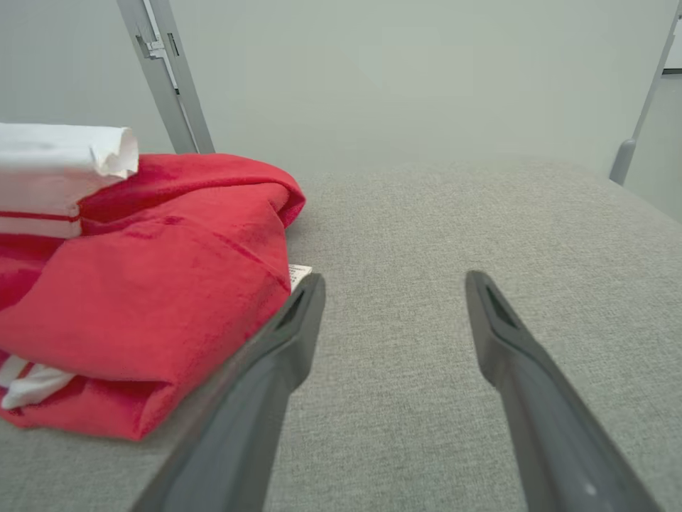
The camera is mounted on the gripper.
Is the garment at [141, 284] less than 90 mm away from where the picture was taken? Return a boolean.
False

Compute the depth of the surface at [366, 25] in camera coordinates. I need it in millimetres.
611

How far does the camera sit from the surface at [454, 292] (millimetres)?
231

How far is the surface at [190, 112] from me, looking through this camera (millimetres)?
686

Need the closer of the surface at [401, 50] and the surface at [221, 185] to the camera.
surface at [221, 185]

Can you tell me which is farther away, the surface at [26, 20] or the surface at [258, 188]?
surface at [26, 20]

